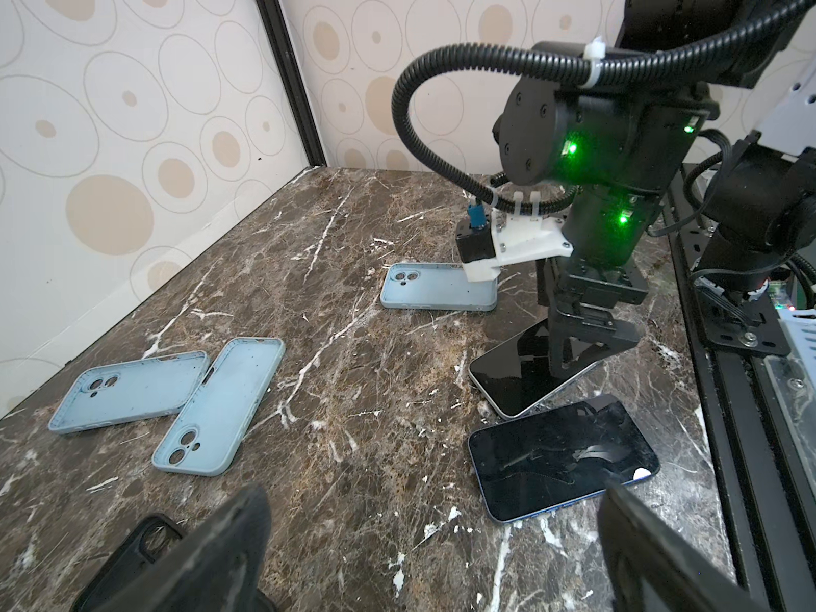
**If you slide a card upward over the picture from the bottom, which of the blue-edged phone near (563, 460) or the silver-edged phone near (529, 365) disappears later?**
the silver-edged phone

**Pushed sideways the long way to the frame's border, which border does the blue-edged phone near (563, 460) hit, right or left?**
left

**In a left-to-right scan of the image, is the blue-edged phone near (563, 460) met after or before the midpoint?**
after

